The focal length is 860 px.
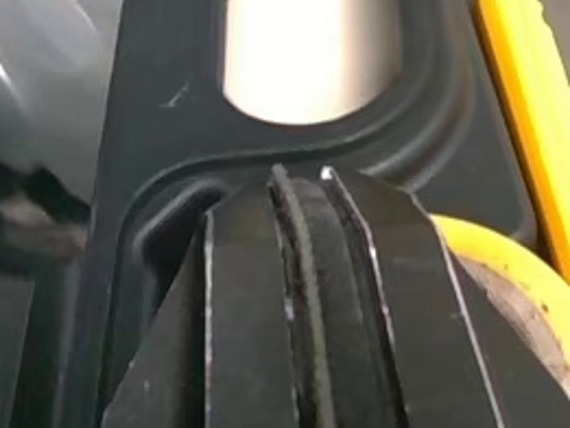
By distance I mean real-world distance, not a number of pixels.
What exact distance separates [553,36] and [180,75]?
55mm

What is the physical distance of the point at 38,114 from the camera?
0.335 m

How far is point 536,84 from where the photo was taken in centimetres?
11.6

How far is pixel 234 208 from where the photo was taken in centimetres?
8.2

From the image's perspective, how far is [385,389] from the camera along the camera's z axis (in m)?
0.065

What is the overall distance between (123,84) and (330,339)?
76 millimetres

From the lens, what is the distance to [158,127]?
0.123 metres

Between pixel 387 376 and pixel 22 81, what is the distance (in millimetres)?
291

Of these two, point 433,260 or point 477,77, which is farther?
point 477,77

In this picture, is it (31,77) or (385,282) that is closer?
(385,282)

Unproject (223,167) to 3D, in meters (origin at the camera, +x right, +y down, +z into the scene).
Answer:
(-0.009, -0.007, 0.119)

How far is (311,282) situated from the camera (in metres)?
0.072

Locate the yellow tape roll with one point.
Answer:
(540, 337)

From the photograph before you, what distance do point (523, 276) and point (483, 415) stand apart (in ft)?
0.103

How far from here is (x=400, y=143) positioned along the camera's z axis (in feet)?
0.376

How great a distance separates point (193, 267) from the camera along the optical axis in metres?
0.075

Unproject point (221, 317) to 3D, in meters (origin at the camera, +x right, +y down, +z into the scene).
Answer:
(-0.005, 0.008, 0.069)

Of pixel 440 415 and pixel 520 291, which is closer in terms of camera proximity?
pixel 440 415
